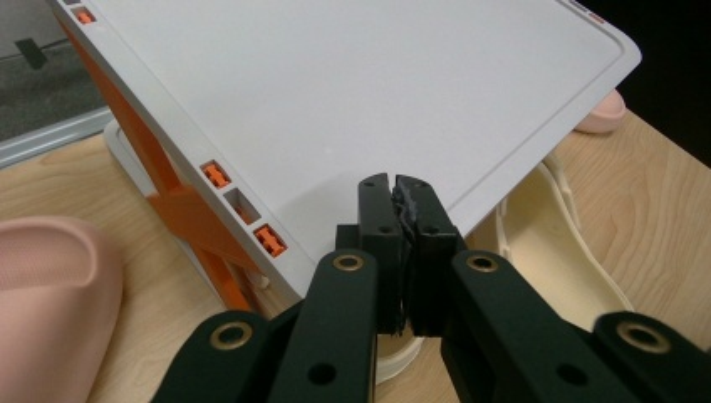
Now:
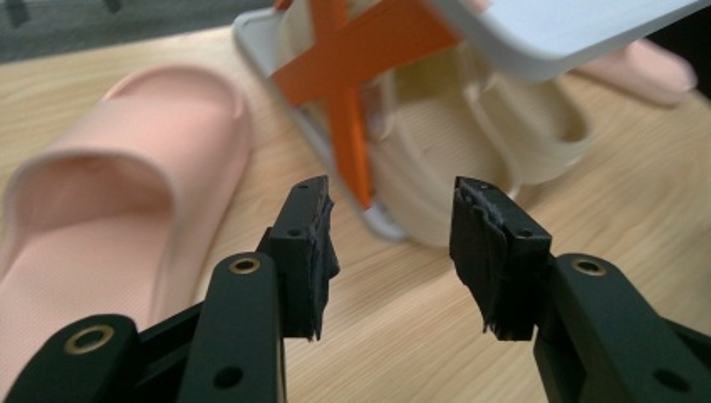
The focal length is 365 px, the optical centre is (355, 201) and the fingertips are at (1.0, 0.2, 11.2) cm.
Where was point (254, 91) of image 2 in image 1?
[132, 215]
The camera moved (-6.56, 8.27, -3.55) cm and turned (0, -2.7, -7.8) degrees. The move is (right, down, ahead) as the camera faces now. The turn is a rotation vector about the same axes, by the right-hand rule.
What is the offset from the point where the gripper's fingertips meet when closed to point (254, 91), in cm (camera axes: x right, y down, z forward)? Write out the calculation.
Same point in image 1: (132, 215)
Lens distortion: small
Corrected for the turn = (132, 215) rotated by (0, 2.7, 7.8) degrees = (155, 186)
Disparity in x = 155 - 254 = -99 px
Pixels from centre = 155 - 355 = -200 px
Depth = (focal length × move right - pixels from centre × move ahead) / disparity = (365 × (-6.56) - (-200) × (-3.55)) / (-99) = (-2394.4 - 710) / (-99) = -3104.4 / (-99) = 31.4 cm
Right of the camera ≈ -8.8 cm
Down from the camera ≈ -9.5 cm
Offset = (right, down, depth) - fingertips = (-8.8, -9.5, 31.4) - (1.0, 0.2, 11.2) = (-9.8, -9.7, 20.2) cm
Is that point where the fingertips would close? no
